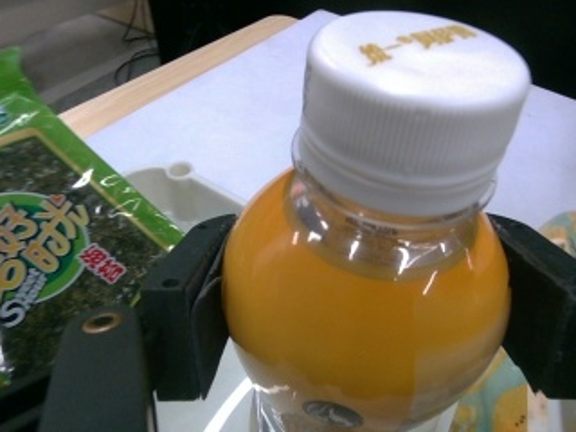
Check whether the camera can see an orange juice bottle. yes
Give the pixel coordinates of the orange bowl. This image doesn't seem to have an orange bowl in it.
Find a seaweed packet and give the pixel. <4, 224>
